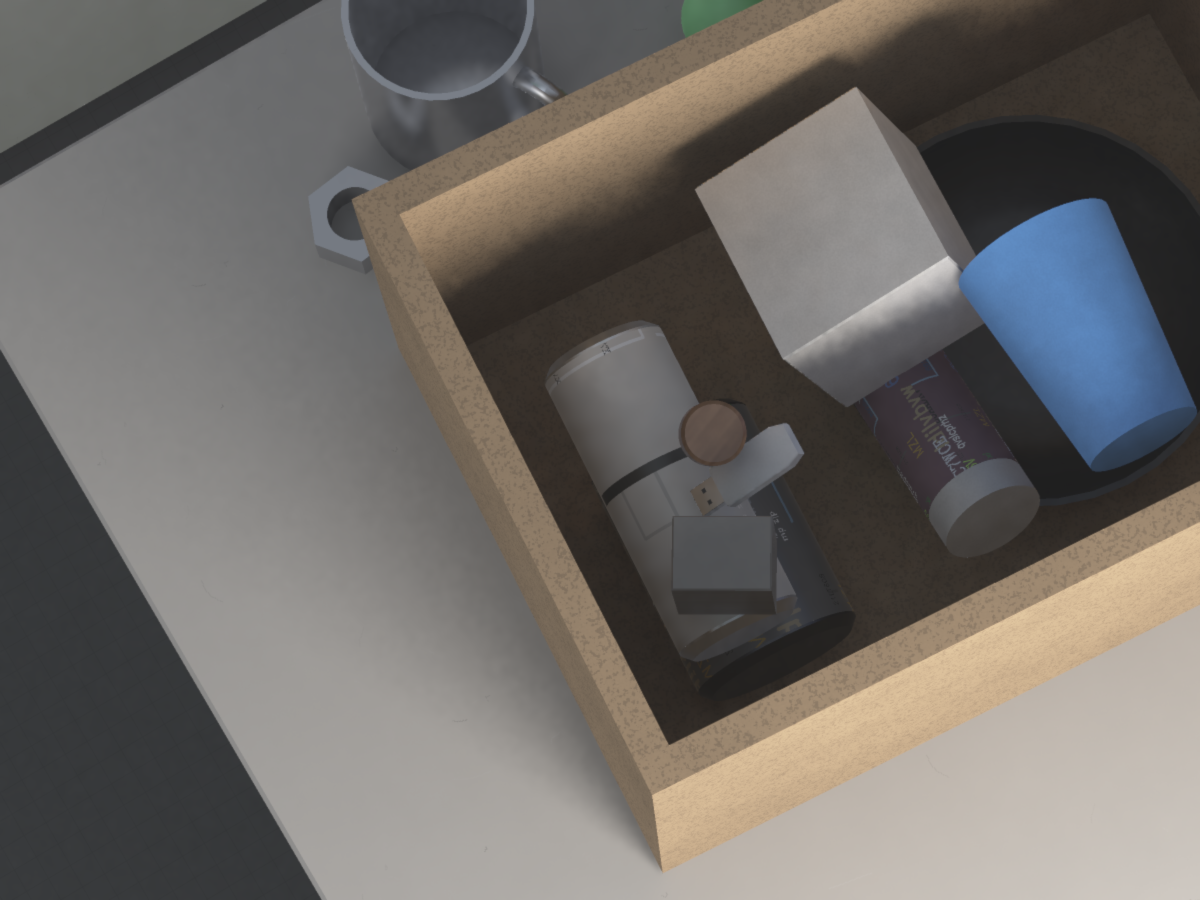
Is pixel (157,736) nearer the camera than the bottle @ (951,457) is? Answer yes or no.
No.
Looking at this photo, what's the depth of the cup @ (1082,332)? Round it.
1.5 meters.
At what distance from the camera does the can @ (648,468) appear? Round it.
1.6 meters.
distance from camera to the cylinder @ (712,433)? Round it.
1.6 meters.
What is the depth value of pixel (1179,319)? Round it.
1.7 meters.
I want to know how far pixel (373,461) is from the camera. Round it.
1.7 meters.
What distance separates pixel (1098,504) from the camera? Round it.
1.7 meters.
